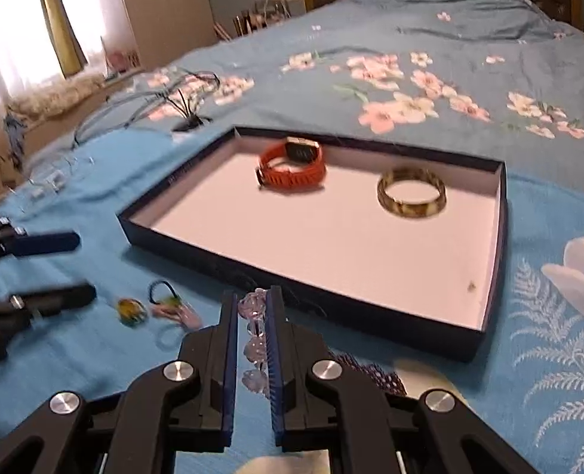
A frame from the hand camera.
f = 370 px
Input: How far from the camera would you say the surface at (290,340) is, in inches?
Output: 3.7 in
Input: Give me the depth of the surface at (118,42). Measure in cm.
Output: 219.5 cm
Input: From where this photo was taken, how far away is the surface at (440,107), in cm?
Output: 58.7 cm
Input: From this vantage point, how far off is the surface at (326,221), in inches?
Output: 11.9 in
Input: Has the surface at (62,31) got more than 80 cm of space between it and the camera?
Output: yes
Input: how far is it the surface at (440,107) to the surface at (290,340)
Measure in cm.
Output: 61.6 cm
